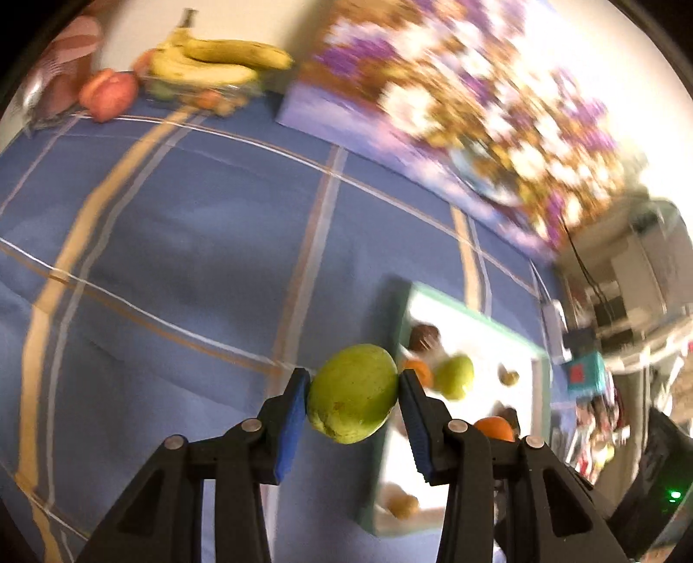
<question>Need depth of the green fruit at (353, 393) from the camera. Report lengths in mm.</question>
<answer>95 millimetres</answer>
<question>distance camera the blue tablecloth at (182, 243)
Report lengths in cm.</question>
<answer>18.9 centimetres</answer>
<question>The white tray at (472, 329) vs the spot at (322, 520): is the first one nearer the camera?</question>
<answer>no</answer>
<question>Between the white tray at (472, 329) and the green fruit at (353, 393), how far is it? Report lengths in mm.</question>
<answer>257 millimetres</answer>
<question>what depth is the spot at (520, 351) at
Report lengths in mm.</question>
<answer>340 millimetres</answer>
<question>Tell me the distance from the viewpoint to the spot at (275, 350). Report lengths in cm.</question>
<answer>19.9 centimetres</answer>
